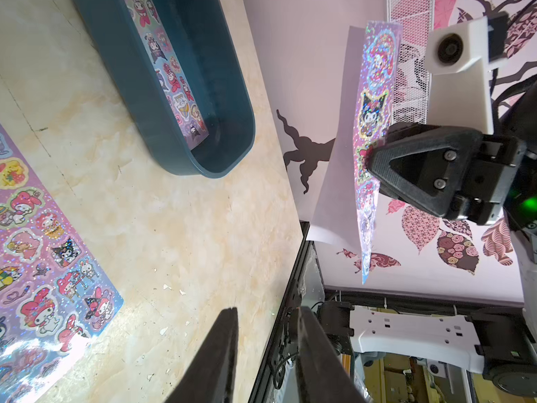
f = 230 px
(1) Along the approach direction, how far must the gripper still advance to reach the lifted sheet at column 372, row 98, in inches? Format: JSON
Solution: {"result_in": 3.8}
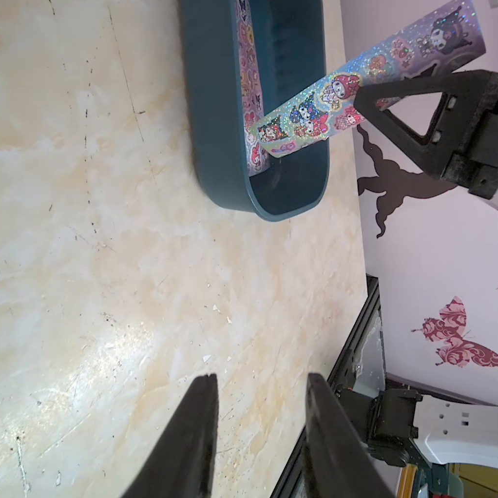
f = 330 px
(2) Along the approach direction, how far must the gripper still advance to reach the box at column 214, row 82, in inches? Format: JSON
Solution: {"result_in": 8.0}
